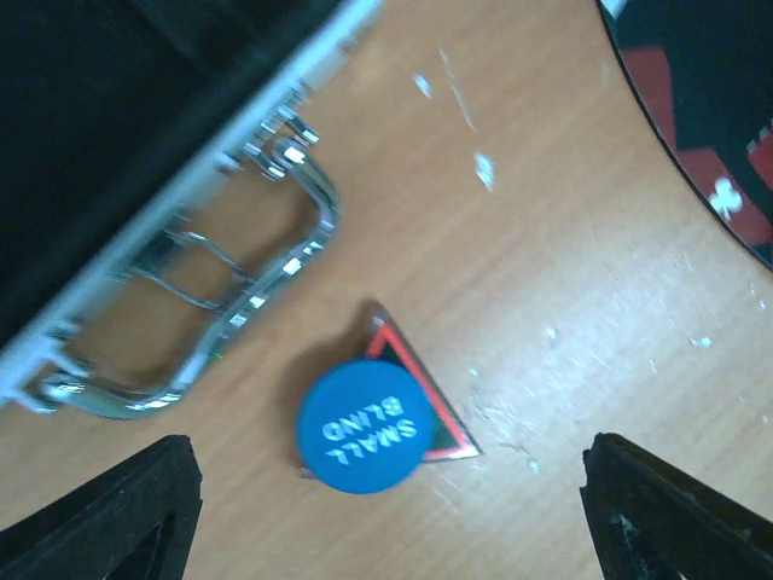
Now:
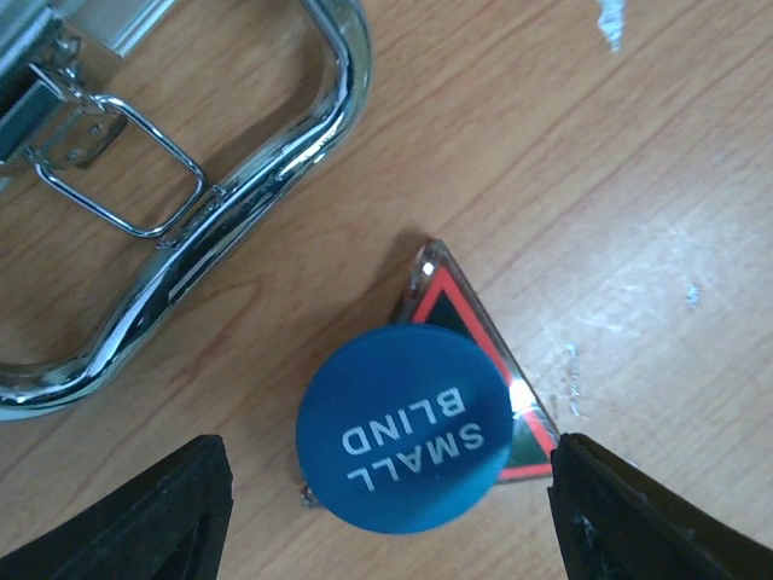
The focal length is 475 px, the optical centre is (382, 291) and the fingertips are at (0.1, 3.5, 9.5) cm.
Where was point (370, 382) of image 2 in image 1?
[341, 394]
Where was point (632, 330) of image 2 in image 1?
[515, 361]
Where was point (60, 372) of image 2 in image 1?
[157, 391]
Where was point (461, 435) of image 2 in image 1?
[399, 427]
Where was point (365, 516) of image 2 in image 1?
[338, 480]
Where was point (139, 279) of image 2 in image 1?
[203, 334]
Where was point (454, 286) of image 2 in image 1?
[393, 336]
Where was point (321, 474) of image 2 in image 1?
[310, 452]
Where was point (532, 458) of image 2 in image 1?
[447, 445]
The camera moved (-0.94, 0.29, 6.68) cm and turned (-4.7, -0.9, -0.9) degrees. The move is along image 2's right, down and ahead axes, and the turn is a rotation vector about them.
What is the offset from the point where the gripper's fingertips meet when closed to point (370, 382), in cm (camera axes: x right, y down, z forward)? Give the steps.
In image 1: (341, 394)
Lens distortion: small
Corrected for the turn = (341, 394) rotated by (4.7, 0.9, 0.9) degrees = (348, 353)
Shift in y = 353 - 382 = -29 px
Pixels from centre = 353 - 291 = 62 px
Depth = (focal length · move down - pixels from centre · move ahead) / shift = (475 · 0.29 - 62 · 6.68) / (-29) = (137.75 - 414.16) / (-29) = -276.41 / (-29) = 9.5 cm
Right of the camera = (x - centre x) · depth / focal length = (370 - 382) · 9.5 / 475 = -0.2 cm
Down from the camera = (y - centre y) · depth / focal length = (382 - 291) · 9.5 / 475 = 1.8 cm
Offset = (right, down, depth) - fingertips = (-0.2, 1.8, 9.5) - (0.1, 3.5, 9.5) = (-0.3, -1.7, 0.0) cm
Between the fingers? maybe
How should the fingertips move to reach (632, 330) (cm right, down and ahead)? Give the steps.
In image 1: (515, 361)
Lens distortion: small
Corrected for the turn = (515, 361) rotated by (4.7, 0.9, 0.9) degrees = (521, 324)
Shift in x = 521 - 632 = -111 px
Pixels from centre = 521 - 382 = 139 px
Depth = (focal length · move right - pixels from centre · move ahead) / shift = (475 · (-0.94) - 139 · 6.68) / (-111) = (-446.5 - 928.52) / (-111) = -1375.02 / (-111) = 12.4 cm
Right of the camera = (x - centre x) · depth / focal length = (632 - 382) · 12.4 / 475 = 6.5 cm
Down from the camera = (y - centre y) · depth / focal length = (330 - 291) · 12.4 / 475 = 1.0 cm
Offset = (right, down, depth) - fingertips = (6.5, 1.0, 12.4) - (0.1, 3.5, 9.5) = (6.4, -2.5, 2.9) cm
Between the fingers? no
